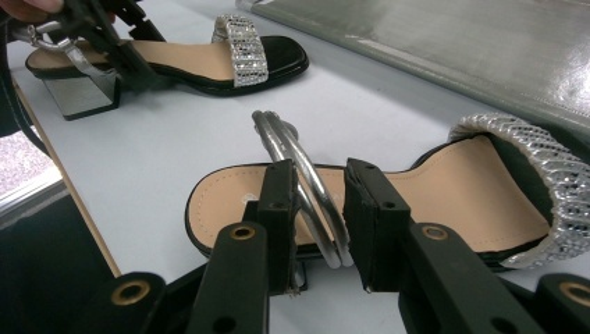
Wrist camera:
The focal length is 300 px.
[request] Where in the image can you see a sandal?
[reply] (x=458, y=194)
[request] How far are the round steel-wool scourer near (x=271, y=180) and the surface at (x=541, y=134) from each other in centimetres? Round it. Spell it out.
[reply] round steel-wool scourer not visible
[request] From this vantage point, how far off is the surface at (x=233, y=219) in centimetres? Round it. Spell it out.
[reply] fourteen centimetres
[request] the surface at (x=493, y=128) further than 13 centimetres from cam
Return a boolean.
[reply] true
